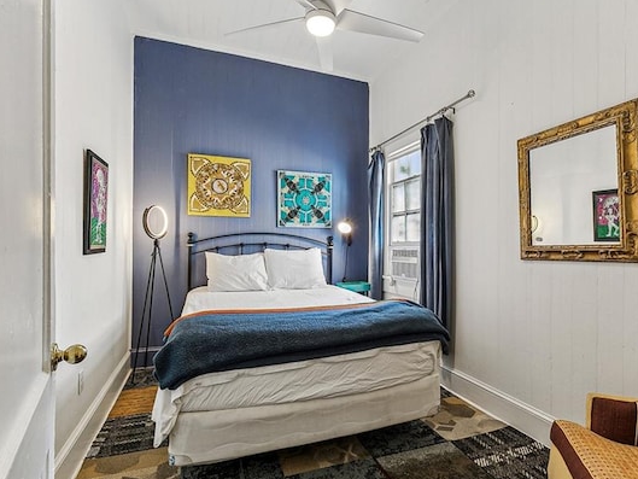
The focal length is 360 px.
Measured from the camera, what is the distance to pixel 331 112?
4382 mm

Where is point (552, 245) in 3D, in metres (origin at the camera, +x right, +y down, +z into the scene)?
(1.44, 0.04, 2.13)

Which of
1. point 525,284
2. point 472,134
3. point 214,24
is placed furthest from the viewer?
point 214,24

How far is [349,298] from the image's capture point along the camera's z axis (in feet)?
9.92

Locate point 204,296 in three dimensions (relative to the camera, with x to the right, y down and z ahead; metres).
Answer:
(-0.99, 0.50, 3.14)

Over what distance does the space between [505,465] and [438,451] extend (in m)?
0.36

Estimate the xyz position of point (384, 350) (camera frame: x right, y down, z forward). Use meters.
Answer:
(0.40, 0.67, 2.12)

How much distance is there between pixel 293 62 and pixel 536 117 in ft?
9.43

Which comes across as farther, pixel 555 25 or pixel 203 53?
pixel 203 53

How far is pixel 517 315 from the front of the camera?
238cm

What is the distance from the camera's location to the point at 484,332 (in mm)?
2657

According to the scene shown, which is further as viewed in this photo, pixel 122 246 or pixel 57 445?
pixel 122 246

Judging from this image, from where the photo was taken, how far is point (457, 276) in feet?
9.72

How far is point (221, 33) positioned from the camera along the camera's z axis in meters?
3.66

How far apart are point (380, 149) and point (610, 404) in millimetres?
3331

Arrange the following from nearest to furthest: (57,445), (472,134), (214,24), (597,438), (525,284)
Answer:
(597,438) → (57,445) → (525,284) → (472,134) → (214,24)

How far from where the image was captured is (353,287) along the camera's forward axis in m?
4.03

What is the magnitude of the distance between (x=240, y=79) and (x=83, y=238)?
2620mm

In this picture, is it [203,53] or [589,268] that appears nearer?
[589,268]

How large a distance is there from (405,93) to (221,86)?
201 cm

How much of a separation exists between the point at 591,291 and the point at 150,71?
4.22 meters

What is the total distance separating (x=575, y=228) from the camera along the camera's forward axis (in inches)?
78.6

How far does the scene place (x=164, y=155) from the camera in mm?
3763
